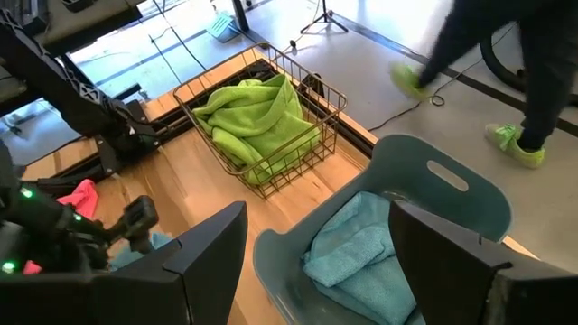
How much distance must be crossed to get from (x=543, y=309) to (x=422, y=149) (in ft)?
1.24

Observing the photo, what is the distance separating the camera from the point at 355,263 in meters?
0.38

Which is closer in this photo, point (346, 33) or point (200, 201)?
point (200, 201)

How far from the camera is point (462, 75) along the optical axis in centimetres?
187.3

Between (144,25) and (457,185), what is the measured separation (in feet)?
11.85

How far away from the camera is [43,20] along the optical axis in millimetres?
823

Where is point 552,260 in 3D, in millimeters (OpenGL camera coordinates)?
(1022, -387, -1151)

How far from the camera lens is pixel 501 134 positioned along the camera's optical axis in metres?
1.45

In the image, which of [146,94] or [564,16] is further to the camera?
[146,94]

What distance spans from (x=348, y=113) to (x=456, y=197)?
151.3cm

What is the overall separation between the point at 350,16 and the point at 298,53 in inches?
25.77

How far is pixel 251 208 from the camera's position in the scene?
1.694 ft

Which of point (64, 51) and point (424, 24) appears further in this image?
point (424, 24)

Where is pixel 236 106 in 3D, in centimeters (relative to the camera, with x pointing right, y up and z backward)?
(-10.5, 10.1, -52.8)

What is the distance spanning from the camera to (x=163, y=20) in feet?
10.28

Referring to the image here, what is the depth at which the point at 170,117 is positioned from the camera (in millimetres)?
691

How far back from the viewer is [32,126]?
7.746 feet
